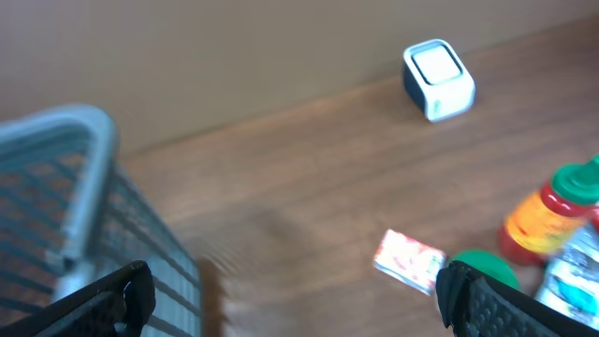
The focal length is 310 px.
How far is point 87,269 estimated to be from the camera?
7.30 inches

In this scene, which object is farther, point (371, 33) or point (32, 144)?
point (371, 33)

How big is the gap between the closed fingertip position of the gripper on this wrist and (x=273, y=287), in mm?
359

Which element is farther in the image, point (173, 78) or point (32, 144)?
point (173, 78)

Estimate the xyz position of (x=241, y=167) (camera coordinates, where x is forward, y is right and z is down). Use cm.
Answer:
(57.8, -11.1, -0.4)

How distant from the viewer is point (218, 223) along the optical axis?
0.510 meters

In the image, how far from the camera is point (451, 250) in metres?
0.411

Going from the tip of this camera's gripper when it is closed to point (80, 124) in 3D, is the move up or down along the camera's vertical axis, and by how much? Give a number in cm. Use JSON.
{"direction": "up", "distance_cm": 7.4}

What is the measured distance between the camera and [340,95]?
64.9 centimetres

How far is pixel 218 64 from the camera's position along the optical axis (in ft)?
1.795

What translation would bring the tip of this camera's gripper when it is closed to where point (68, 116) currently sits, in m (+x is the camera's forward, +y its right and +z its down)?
(0.184, -0.214, -0.083)

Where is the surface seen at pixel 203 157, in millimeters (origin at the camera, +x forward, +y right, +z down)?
(612, -195, -23)

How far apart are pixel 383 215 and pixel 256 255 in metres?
0.201

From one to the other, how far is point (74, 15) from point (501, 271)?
0.640m

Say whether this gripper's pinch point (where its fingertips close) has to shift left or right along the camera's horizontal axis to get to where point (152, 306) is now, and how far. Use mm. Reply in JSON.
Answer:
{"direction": "left", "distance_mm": 46}

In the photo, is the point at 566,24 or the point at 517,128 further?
the point at 566,24

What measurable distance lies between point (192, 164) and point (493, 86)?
609mm

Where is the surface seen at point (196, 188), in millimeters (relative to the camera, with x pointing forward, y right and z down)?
(566, -195, 36)

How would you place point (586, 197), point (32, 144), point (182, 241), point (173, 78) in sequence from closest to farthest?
point (586, 197), point (32, 144), point (182, 241), point (173, 78)

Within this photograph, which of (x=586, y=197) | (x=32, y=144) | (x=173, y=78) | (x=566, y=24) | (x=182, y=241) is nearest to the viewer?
(x=586, y=197)

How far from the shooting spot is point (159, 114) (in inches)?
23.67

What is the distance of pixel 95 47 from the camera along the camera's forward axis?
18.81 inches

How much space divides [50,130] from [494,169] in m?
0.577

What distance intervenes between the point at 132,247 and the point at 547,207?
0.399 metres

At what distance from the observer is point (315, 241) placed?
0.457 meters

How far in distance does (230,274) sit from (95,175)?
0.912 ft

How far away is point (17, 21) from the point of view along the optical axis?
0.426 m
